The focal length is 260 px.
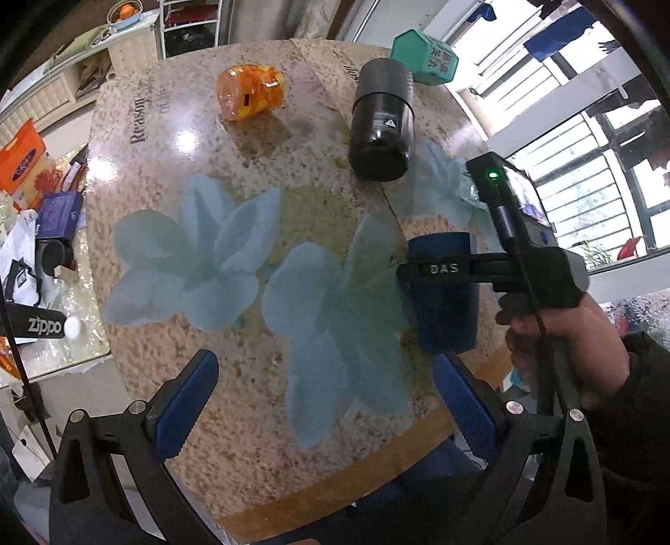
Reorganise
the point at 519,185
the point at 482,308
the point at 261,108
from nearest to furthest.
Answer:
the point at 519,185, the point at 261,108, the point at 482,308

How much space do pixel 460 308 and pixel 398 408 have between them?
0.124 m

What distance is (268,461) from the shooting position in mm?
193

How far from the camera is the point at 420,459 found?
0.242m

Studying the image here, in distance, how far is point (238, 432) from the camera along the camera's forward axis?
0.628 ft

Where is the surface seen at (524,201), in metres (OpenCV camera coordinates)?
(0.137, -0.055, 0.137)

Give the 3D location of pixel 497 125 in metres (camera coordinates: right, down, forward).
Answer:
(1.584, -1.447, 1.714)

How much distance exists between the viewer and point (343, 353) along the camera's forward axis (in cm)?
23.6

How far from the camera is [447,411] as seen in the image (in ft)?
0.866

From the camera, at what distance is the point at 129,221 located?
0.618ft

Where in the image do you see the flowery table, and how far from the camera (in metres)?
(235, 453), 0.186 metres

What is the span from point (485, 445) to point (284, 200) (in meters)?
0.246

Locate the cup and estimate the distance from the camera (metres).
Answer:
(444, 294), 0.225 metres

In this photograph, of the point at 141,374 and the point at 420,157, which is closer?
the point at 141,374

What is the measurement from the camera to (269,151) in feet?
0.811

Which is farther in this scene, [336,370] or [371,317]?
[371,317]

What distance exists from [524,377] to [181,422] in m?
0.218

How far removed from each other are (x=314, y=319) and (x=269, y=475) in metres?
0.164

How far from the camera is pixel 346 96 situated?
29.9 cm
